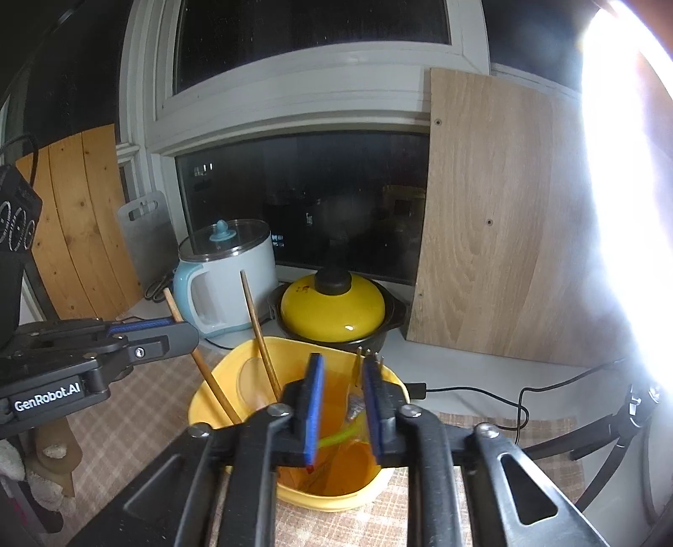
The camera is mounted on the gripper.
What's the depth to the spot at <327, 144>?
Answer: 40.8 centimetres
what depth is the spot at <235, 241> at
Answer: 38.9 centimetres
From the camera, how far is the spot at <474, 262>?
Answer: 31.8 centimetres
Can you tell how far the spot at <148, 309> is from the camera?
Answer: 48.0 centimetres
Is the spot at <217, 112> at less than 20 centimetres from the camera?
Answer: no
